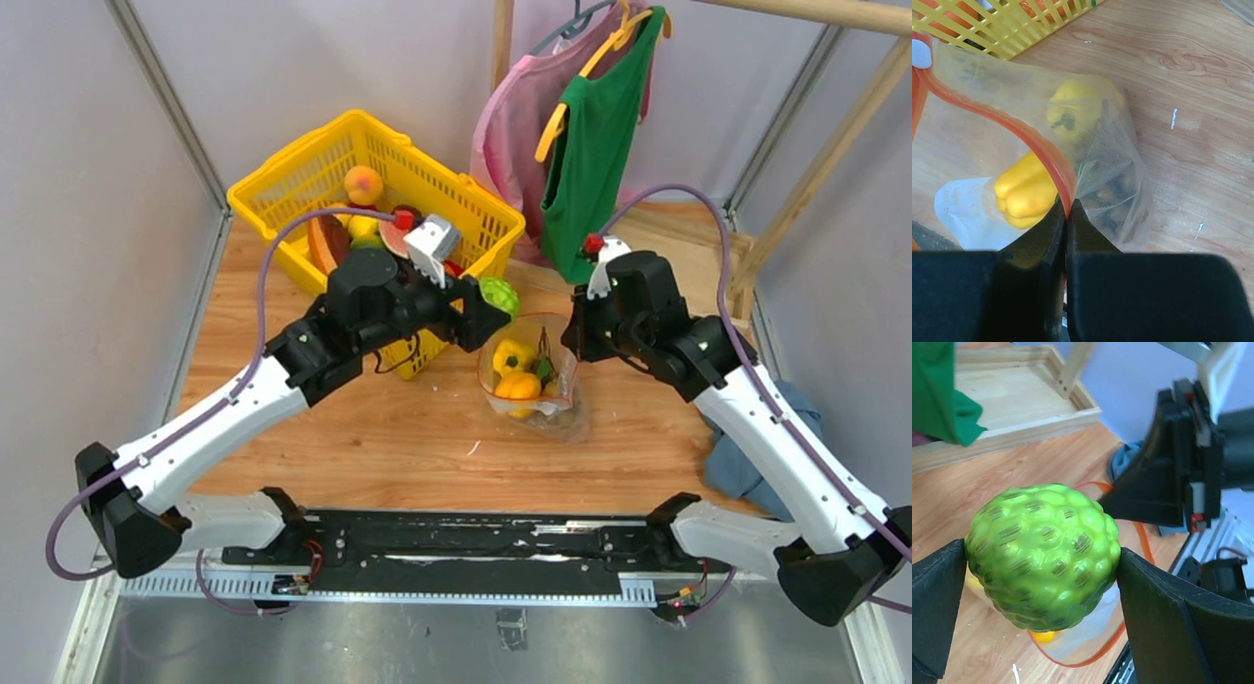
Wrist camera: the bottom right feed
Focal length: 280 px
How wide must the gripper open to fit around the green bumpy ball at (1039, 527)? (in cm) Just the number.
7.1
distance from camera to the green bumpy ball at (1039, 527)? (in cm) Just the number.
11.7
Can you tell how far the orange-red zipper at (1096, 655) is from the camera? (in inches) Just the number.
17.3
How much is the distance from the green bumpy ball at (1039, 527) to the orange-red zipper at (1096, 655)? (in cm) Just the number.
39.9
